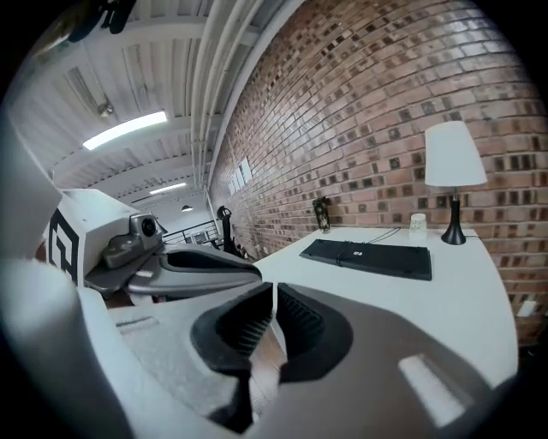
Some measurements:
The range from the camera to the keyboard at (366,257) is 34.3 centimetres.
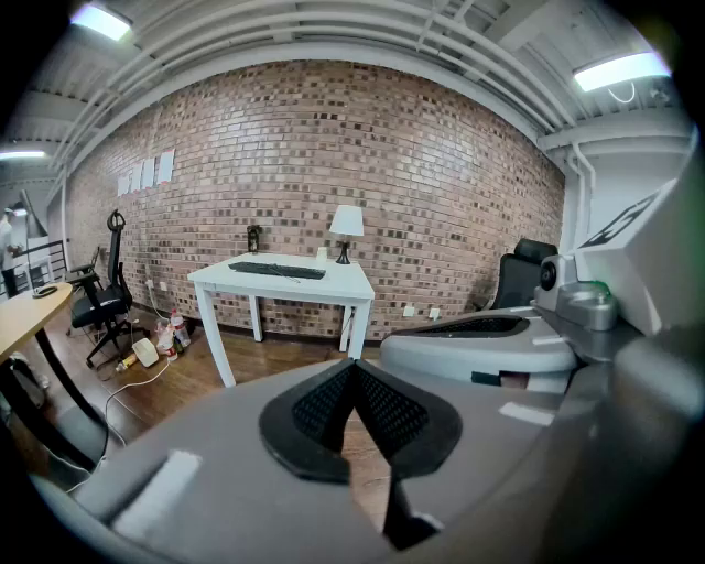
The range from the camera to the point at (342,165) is 100.9 centimetres.
